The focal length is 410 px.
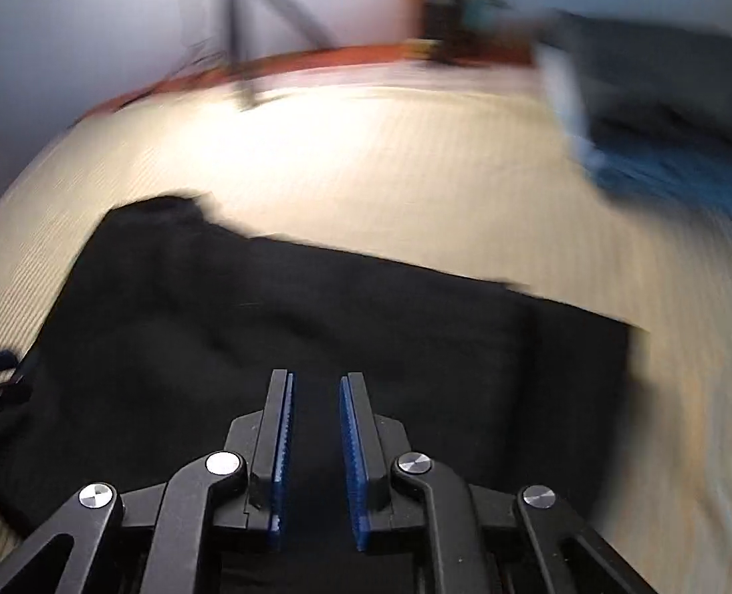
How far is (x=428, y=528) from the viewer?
64 mm

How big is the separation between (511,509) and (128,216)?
12.81 inches

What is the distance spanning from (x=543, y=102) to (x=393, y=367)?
288 mm

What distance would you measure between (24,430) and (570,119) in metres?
0.440

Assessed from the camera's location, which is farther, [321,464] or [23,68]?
[23,68]

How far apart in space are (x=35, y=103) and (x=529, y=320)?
3.255ft

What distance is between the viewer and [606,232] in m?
0.232

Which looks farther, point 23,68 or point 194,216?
point 23,68

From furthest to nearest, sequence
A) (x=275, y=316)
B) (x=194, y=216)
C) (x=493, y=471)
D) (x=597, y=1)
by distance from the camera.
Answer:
(x=597, y=1), (x=194, y=216), (x=275, y=316), (x=493, y=471)

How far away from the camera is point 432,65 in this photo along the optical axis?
388 mm

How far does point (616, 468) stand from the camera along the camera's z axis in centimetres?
15.5

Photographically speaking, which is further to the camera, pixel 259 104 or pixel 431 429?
pixel 259 104

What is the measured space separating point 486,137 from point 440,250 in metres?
0.125

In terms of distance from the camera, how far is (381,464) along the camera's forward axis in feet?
0.264

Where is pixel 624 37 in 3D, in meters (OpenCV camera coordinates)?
(0.233, -0.215, 0.252)

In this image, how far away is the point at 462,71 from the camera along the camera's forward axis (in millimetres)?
374

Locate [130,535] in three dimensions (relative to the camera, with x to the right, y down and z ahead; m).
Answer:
(-0.042, 0.046, 0.059)

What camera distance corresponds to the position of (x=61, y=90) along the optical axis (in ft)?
1.906

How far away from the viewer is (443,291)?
20.9 centimetres

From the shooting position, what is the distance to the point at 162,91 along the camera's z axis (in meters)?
0.500

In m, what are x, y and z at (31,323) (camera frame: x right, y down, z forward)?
(-0.285, 0.026, 0.271)

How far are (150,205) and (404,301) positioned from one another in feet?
0.750

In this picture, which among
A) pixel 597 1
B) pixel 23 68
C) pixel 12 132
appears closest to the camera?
pixel 597 1
